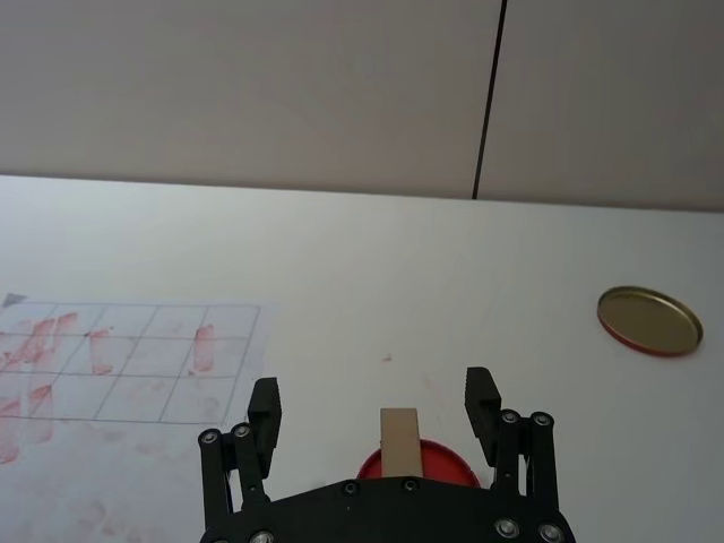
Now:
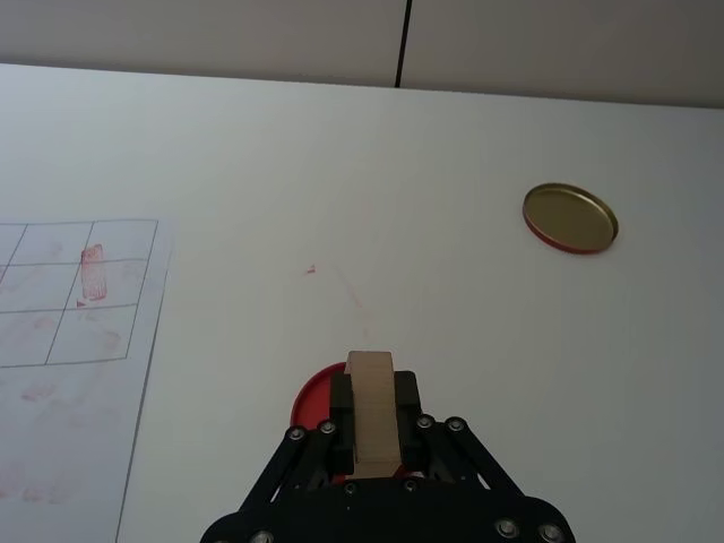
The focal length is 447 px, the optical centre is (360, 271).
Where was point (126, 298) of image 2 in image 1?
[228, 371]
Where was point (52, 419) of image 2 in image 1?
[158, 470]
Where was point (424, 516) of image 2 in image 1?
on the gripper
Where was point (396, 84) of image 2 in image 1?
[473, 196]
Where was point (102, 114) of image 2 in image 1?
[224, 220]
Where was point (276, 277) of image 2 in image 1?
[357, 362]
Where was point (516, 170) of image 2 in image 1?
[590, 273]
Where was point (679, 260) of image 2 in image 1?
out of view
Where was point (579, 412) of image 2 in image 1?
[668, 525]
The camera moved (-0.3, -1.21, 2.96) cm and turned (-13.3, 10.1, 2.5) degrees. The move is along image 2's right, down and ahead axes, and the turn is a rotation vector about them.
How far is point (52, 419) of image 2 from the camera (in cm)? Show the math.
Same point in image 1: (158, 470)
Lens distortion: small
Corrected for the turn = (158, 470) rotated by (13.3, -10.1, -2.5) degrees = (82, 378)
Parallax in y = 378 − 419 = -41 px
Pixels from centre = 378 − 271 = 107 px
Depth = (focal length × move down − pixels from centre × move ahead) / parallax = (447 × (-1.21) − 107 × 2.96) / (-41) = (-540.87 − 316.72) / (-41) = -857.59 / (-41) = 20.9 cm
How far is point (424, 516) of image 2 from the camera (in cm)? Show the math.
Same point in image 1: it moves with the camera, so can't triangulate
Depth ≈ 10.8 cm
